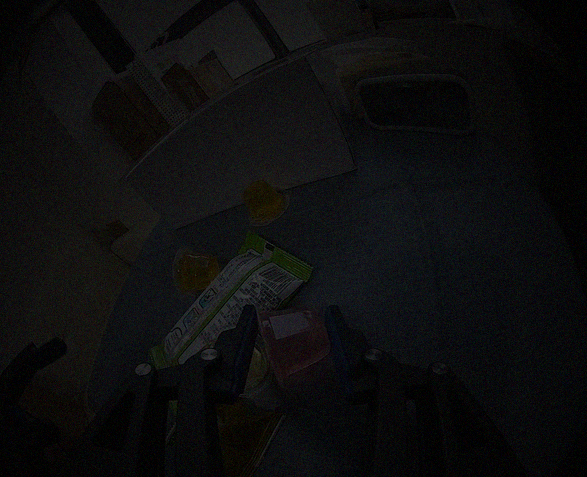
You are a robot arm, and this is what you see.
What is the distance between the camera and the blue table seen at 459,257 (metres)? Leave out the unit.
0.106
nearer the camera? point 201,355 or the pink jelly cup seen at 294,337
point 201,355
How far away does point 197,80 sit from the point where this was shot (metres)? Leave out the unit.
0.589
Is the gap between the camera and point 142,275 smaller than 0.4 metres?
yes
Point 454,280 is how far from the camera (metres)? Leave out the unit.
0.101
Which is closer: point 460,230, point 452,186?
point 460,230
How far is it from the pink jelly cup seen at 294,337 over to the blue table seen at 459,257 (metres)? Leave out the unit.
0.105
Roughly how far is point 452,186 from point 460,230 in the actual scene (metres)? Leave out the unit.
0.045
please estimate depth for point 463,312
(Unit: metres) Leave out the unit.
0.089
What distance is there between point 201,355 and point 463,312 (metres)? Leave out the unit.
0.126
